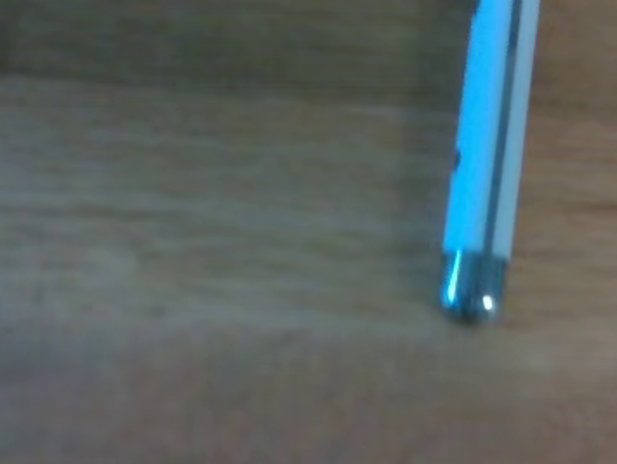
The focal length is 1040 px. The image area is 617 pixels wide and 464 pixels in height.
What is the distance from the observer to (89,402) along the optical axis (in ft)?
0.712

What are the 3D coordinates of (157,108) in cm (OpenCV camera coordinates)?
(-3.4, -2.7, 23.1)

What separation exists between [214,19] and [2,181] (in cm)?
5.9

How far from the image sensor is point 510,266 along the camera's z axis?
0.218 meters

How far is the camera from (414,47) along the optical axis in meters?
0.231

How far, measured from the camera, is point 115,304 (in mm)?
221

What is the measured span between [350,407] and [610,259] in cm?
6.2

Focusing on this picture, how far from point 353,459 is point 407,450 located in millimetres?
11

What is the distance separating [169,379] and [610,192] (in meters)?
0.101

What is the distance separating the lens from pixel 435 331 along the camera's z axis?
0.708 ft

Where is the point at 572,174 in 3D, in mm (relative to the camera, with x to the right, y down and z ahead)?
(56, -12, 222)

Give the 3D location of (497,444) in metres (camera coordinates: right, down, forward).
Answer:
(0.038, 0.042, 0.210)

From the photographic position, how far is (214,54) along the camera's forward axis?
23.4cm

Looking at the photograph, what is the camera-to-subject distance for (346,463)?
0.692 feet

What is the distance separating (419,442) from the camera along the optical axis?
211 millimetres

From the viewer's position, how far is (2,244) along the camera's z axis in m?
0.226

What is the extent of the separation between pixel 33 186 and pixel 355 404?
84 millimetres

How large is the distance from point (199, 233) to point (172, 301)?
15 mm
